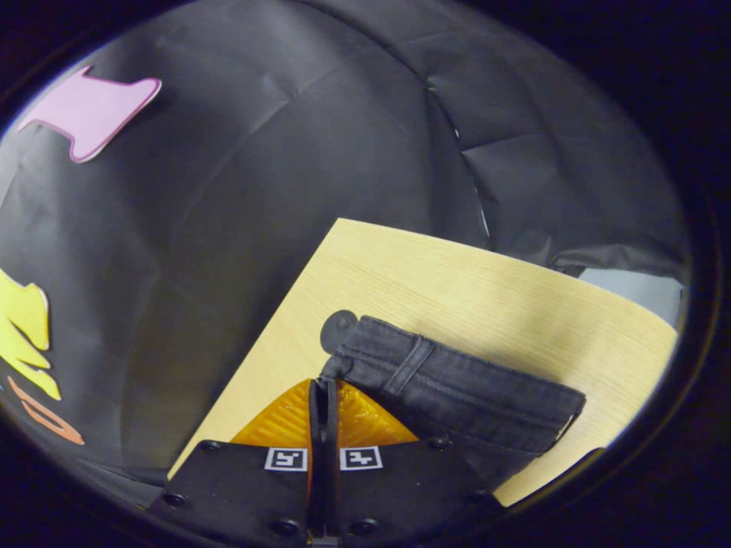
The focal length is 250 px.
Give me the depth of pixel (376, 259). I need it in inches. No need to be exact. 11 inches
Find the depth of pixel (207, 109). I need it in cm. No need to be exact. 22 centimeters
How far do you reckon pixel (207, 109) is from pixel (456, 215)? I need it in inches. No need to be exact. 24 inches
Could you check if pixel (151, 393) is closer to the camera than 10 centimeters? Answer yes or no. No
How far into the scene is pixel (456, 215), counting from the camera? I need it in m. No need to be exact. 0.62 meters
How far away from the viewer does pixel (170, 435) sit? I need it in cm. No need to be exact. 28 centimeters
